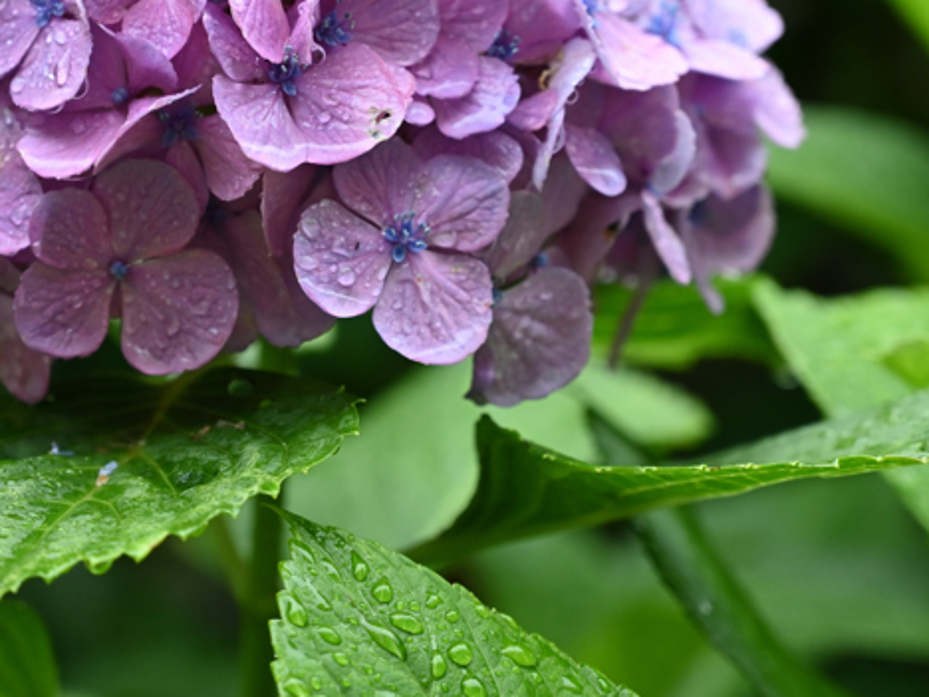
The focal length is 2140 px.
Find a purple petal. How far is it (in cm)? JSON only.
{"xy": [534, 338], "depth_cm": 30.4}
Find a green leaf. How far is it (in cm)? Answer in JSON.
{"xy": [793, 455], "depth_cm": 31.2}
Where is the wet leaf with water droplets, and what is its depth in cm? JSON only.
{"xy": [58, 459], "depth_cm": 29.4}
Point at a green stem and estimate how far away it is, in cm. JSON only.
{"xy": [255, 688], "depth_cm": 34.3}
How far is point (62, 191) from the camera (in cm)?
29.0
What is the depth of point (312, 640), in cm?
27.0
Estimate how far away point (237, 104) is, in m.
0.287
